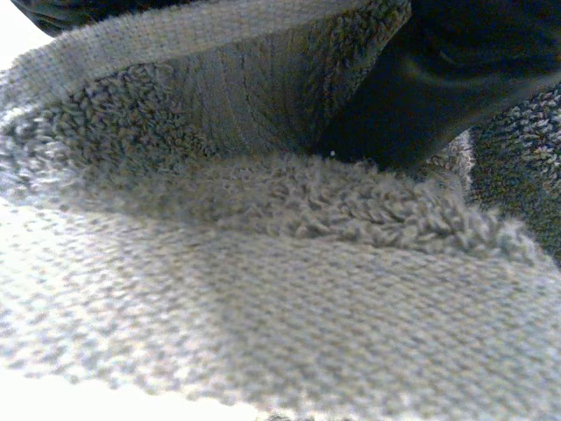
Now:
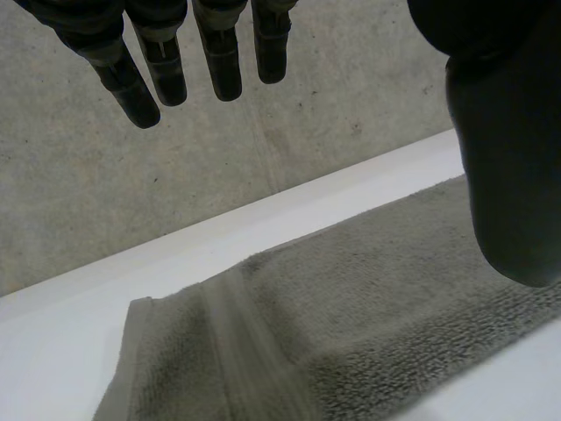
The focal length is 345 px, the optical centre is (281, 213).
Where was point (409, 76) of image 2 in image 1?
out of view
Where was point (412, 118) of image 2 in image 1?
out of view
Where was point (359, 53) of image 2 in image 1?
out of view
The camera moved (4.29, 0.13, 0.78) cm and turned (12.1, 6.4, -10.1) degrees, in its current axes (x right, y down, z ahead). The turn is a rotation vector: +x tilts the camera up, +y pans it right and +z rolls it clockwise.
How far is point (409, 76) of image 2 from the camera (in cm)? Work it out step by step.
Match in image 1: out of view, so can't triangulate
Depth ~ 76.1 cm
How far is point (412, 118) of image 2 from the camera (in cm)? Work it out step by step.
Match in image 1: out of view, so can't triangulate
Depth ~ 78.0 cm
